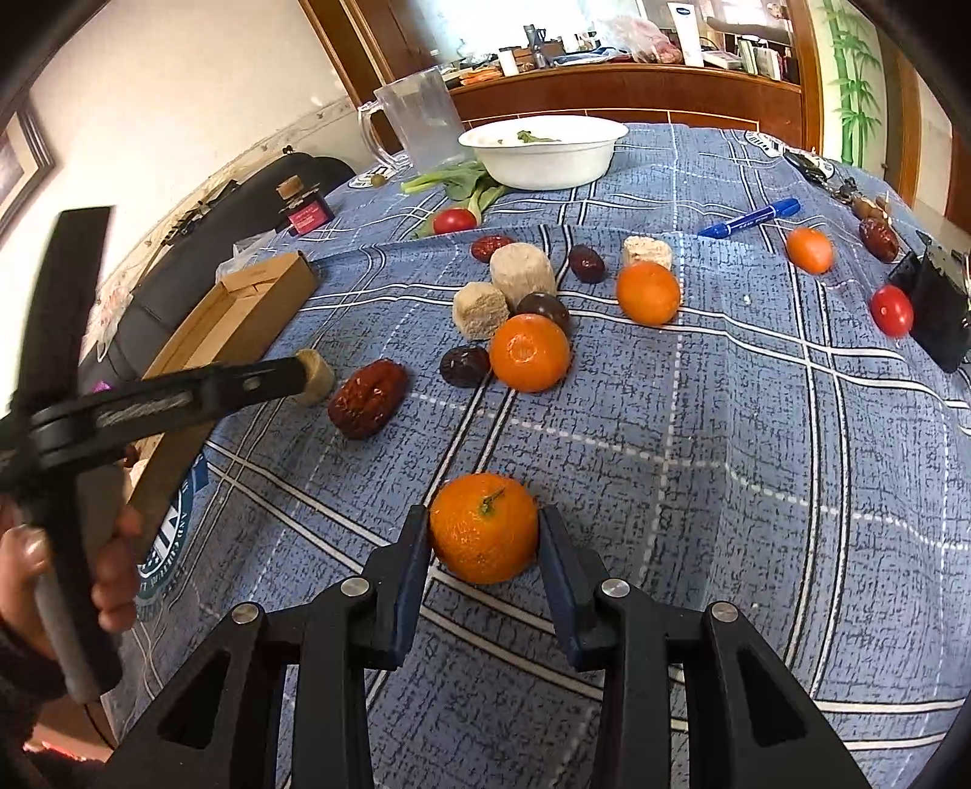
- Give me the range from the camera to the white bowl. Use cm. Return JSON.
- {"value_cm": 23.1}
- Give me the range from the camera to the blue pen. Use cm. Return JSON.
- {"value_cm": 18.3}
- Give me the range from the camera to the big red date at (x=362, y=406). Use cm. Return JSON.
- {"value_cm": 16.8}
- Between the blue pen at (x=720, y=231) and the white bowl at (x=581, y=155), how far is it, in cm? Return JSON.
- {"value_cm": 12.4}
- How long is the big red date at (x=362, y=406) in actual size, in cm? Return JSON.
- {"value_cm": 4.4}
